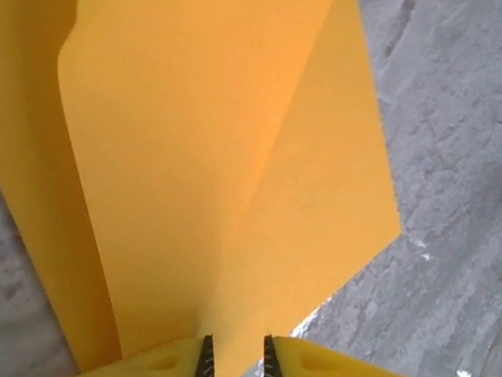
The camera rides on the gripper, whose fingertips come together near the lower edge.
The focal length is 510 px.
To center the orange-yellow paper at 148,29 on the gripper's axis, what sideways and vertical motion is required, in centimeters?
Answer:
Move 1.4 cm left and 5.8 cm up.
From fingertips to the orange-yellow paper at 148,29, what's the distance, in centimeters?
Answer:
Around 6.1 cm, I'd say.
